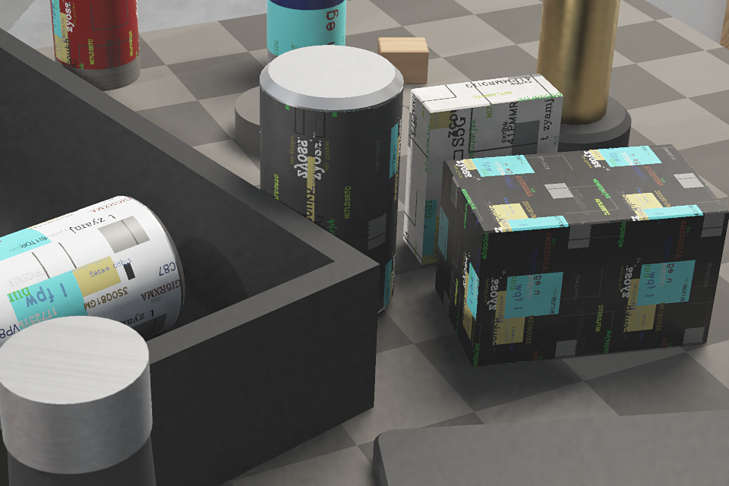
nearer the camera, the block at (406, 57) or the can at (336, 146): The can
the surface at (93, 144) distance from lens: 75.9 centimeters
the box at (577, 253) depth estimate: 67.0 centimeters
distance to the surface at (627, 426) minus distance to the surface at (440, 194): -11.1 centimeters
